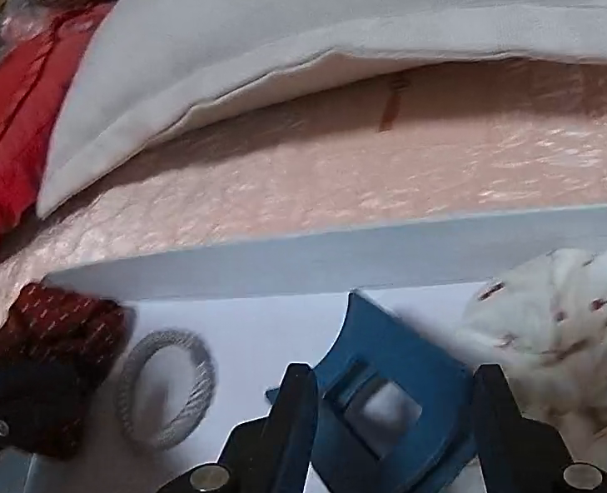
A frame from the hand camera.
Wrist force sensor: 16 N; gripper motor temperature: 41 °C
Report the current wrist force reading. 16 N
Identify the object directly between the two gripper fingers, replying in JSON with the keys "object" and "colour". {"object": "curved plastic piece with a rectangular opening", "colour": "blue"}
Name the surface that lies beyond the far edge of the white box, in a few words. Pinkish, shiny plastic-like covering
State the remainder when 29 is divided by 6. The remainder is 5.
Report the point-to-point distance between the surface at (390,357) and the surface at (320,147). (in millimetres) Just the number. 152
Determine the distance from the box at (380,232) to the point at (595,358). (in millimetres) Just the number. 87
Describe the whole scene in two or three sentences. A black two-fingered gripper reaches into a shallow white box holding a blue plastic piece, a grey braided ring, a dark red patterned cloth item and a cream fabric item with reddish marks. Behind the box is a pinkish, shiny surface with a large off-white fabric item resting on it. Some bright red fabric is visible at the upper left.
